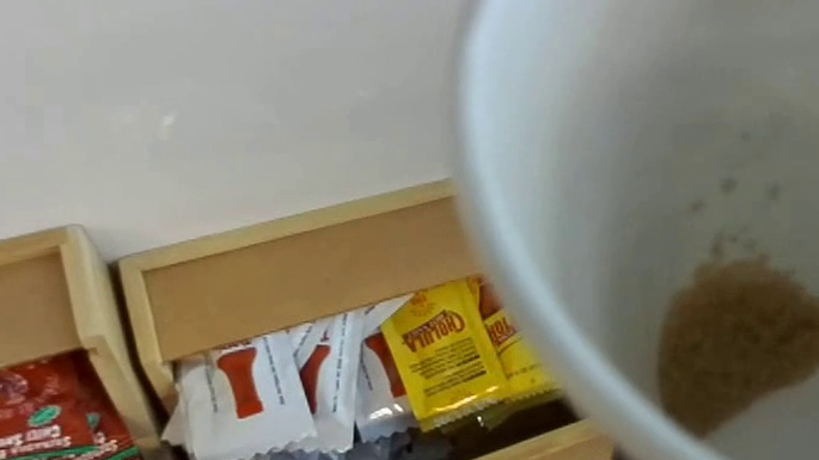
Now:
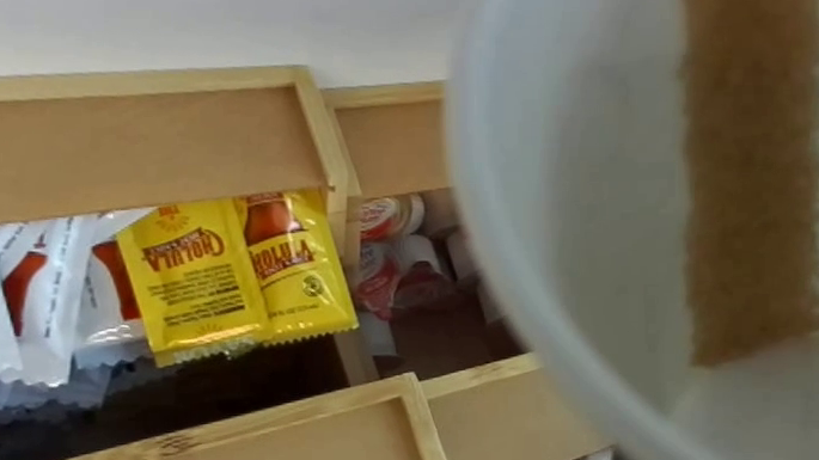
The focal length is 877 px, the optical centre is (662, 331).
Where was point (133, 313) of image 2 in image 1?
[400, 390]
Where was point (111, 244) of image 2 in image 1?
[378, 335]
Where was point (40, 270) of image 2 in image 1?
[326, 358]
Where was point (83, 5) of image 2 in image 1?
[335, 141]
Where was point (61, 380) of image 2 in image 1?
[348, 446]
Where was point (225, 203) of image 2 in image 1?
[461, 286]
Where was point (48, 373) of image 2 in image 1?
[337, 440]
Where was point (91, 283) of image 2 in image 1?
[366, 370]
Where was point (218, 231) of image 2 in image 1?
[458, 310]
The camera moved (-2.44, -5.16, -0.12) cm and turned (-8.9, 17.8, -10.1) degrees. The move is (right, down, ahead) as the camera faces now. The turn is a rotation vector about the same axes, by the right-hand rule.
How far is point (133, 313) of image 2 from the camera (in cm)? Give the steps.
In image 1: (400, 390)
Lens distortion: small
Corrected for the turn = (400, 390) rotated by (8.9, -17.8, 10.1) degrees = (64, 170)
Parallax in y = 170 - 313 = -143 px
Pixels from centre = 170 - 331 = -161 px
Depth = (focal length × move down - pixels from centre × move ahead) / parallax = (877 × (-5.16) - (-161) × (-0.12)) / (-143) = (-4525.32 - 19.32) / (-143) = -4544.64 / (-143) = 31.8 cm
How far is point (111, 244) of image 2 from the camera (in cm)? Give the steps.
In image 1: (378, 335)
Lens distortion: small
Corrected for the turn = (378, 335) rotated by (8.9, -17.8, 10.1) degrees = (41, 99)
Parallax in y = 99 - 244 = -145 px
Pixels from centre = 99 - 331 = -232 px
Depth = (focal length × move down - pixels from centre × move ahead) / parallax = (877 × (-5.16) - (-232) × (-0.12)) / (-145) = (-4525.32 - 27.84) / (-145) = -4553.16 / (-145) = 31.4 cm
